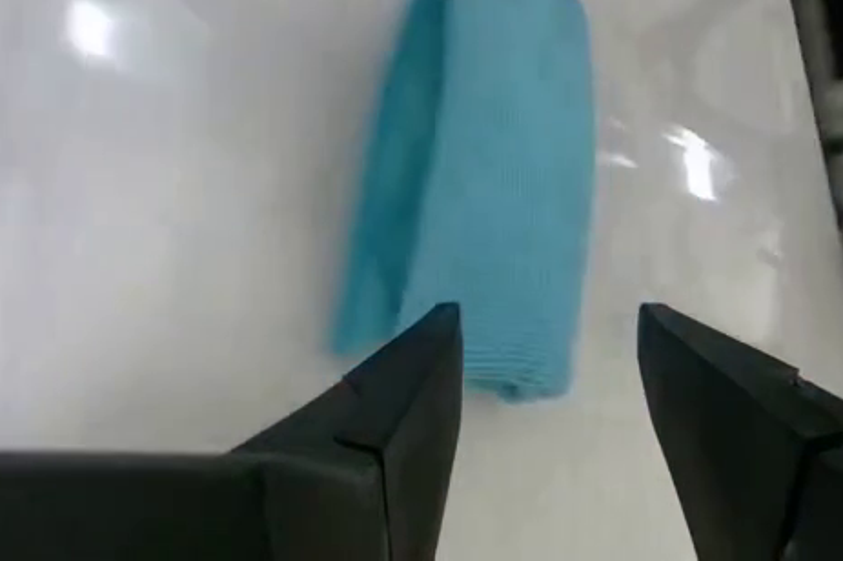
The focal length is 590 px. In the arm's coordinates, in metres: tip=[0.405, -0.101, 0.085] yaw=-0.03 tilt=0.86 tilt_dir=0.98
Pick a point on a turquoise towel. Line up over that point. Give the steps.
Turquoise towel: at (499, 261)
Going straight down, the gripper lands at: (375, 385)
Gap right in the image ~ 0.019 m
Gap up in the image ~ 0.033 m
Image right, in the arm's axes = (cos(yaw), sin(yaw)) = (cos(-0.03), sin(-0.03)) = (1.000, -0.030)
Image up, in the arm's axes = (-sin(yaw), cos(yaw)) = (0.030, 1.000)
Move = gap right * image right + gap up * image up = 0.019 * (1.000, -0.030) + 0.033 * (0.030, 1.000) = (0.020, 0.032) m
Target = tip + move = (0.405, -0.101) + (0.020, 0.032) = (0.425, -0.069) m
Length of the move = sqrt(0.020**2 + 0.032**2) = 0.038 m
Already lined up (within 0.02 m)? 0.038 >= 0.02, so no
